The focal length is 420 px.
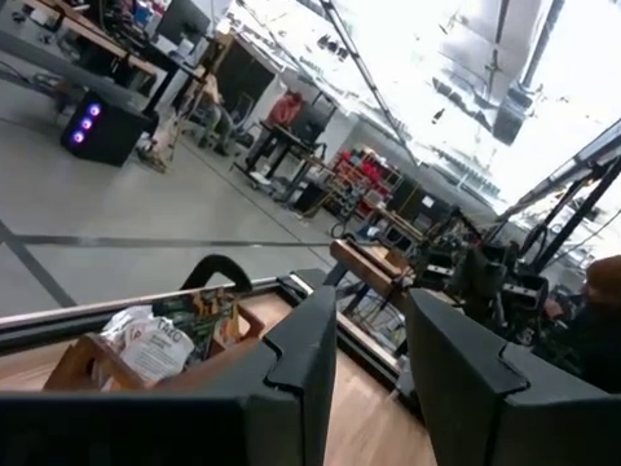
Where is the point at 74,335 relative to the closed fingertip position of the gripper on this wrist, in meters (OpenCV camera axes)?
(-0.250, 0.082, 0.320)

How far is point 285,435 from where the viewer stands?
46mm

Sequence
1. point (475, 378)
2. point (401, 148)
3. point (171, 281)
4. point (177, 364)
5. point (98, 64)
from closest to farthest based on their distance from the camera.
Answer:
point (475, 378)
point (177, 364)
point (171, 281)
point (98, 64)
point (401, 148)

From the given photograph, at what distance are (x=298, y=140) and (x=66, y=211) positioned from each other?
3534 millimetres

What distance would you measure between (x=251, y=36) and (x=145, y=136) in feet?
7.189

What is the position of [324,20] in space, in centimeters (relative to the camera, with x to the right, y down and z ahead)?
(18.2, -271.9, 535.4)

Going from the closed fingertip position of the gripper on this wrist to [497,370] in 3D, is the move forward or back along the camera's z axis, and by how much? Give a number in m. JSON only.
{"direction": "back", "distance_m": 0.046}

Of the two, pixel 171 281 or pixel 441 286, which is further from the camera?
pixel 171 281

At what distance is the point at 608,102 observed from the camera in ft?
11.403

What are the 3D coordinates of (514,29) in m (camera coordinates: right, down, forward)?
(1.801, -1.801, 3.565)

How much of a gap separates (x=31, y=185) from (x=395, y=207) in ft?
12.979

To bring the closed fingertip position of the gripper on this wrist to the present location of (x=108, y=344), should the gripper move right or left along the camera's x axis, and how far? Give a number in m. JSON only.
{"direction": "left", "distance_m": 0.183}

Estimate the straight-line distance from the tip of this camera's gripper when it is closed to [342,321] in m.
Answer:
0.830

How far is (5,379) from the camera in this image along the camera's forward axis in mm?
348

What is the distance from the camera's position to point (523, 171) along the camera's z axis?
4.956m

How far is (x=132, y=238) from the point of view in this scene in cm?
264.6

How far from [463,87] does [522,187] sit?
1.408 metres

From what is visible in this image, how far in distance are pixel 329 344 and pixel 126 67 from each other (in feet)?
13.184

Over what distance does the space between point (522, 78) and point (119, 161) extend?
382.1cm

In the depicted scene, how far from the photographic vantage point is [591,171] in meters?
2.115

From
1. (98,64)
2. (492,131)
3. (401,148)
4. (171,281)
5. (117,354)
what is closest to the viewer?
(117,354)

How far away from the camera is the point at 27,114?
3330 millimetres

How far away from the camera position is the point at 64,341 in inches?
16.48

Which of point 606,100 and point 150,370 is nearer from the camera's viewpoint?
point 150,370

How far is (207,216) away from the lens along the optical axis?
3857 mm

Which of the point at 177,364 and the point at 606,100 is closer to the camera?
the point at 177,364

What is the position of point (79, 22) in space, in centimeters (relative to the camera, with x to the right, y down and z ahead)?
(-151.0, -138.0, 285.5)
